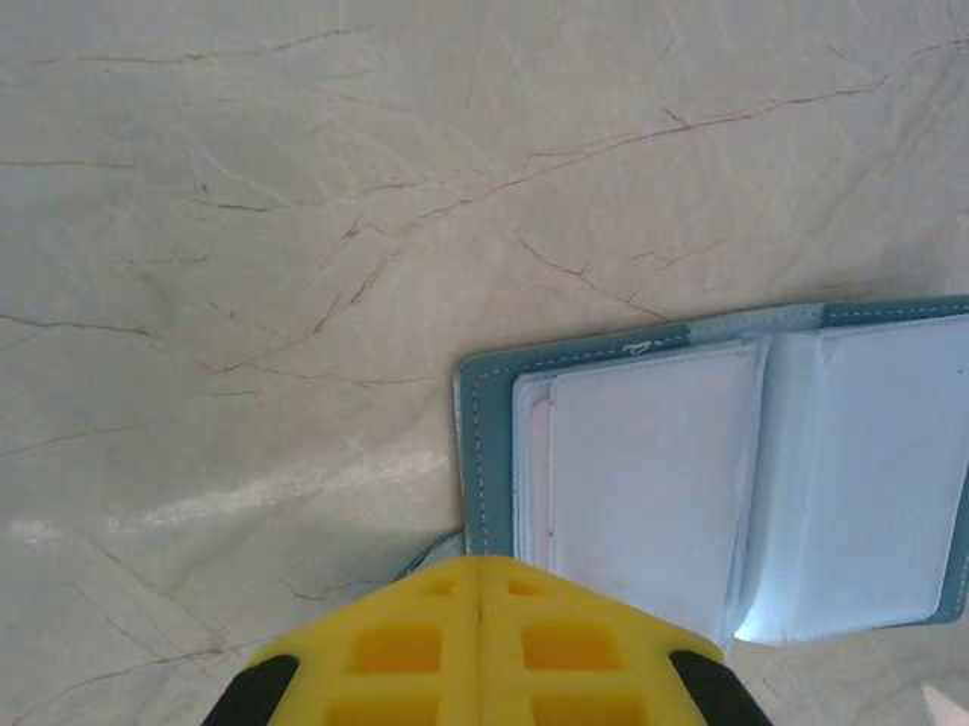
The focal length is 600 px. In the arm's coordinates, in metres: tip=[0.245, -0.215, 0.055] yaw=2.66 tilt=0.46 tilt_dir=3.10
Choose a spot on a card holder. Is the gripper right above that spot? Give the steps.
Card holder: pixel (712, 468)
Spot straight below the gripper: (405, 486)
Gap right in the image ≈ 0.075 m
Gap up in the image ≈ -0.005 m, after correcting for the viewing angle (in raw pixels, the point is above the landing spot)
Image right, in the arm's axes = (cos(yaw), sin(yaw)) = (cos(2.66), sin(2.66)) = (-0.886, 0.463)
Image up, in the arm's axes = (-sin(yaw), cos(yaw)) = (-0.463, -0.886)
Move = gap right * image right + gap up * image up = 0.075 * (-0.886, 0.463) + (-0.005) * (-0.463, -0.886) = (-0.064, 0.039) m
New position = tip + move = (0.245, -0.215) + (-0.064, 0.039) = (0.181, -0.176) m
Length of the move = sqrt((-0.064)^2 + 0.039^2) = 0.075 m
Lined up (within 0.02 m)? 0.075 >= 0.02, so no
